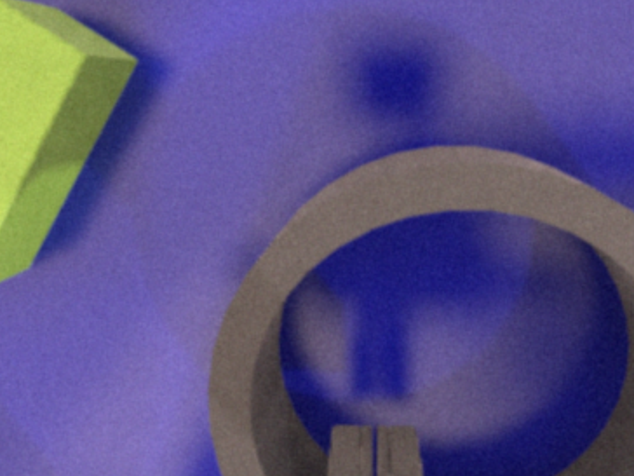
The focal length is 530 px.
- three-part end effector move to the block at x=4, y=145 (cm): left by 6.6, up by 6.2, forward by 0.1
- the spot at x=349, y=360 offset from fingertips (cm): left by 0.6, up by 1.2, forward by 1.7
- measured depth of the spot at x=499, y=407 (cm): 11.8
- required lateral move for the spot at x=499, y=407: right
